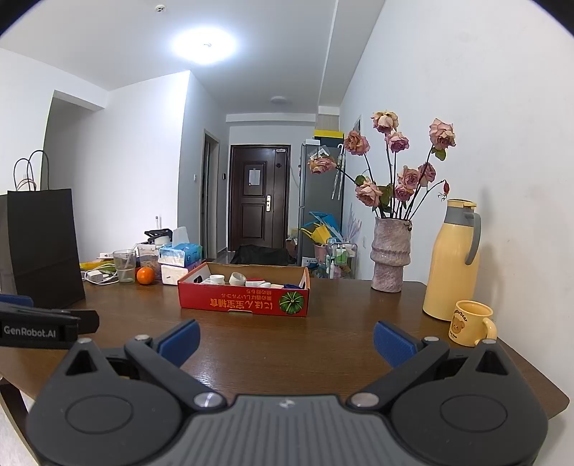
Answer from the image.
In this image, is the spot at [193, 188] over 480 centimetres away from the camera?
(A) Yes (B) No
B
Of the spot at [271, 254] and the spot at [227, 148], which is a longer way from the camera?
(A) the spot at [271, 254] (B) the spot at [227, 148]
B
Kindly provide the distance between the spot at [271, 254] and the spot at [217, 39].
(A) 227 centimetres (B) 441 centimetres
A
distance camera the spot at [75, 214]
(A) 295 centimetres (B) 168 centimetres
A
From the camera's point of view, is the spot at [380, 152] or the spot at [312, 48] farther away?
(A) the spot at [312, 48] (B) the spot at [380, 152]
A
What depth would a depth sensor at the camera report for the spot at [217, 39]?
(A) 103 centimetres (B) 194 centimetres
B
Measure how far the spot at [312, 48] and the spot at [75, 214] are from each other.
(A) 1494 centimetres (B) 602 centimetres (C) 382 centimetres (D) 948 centimetres
C
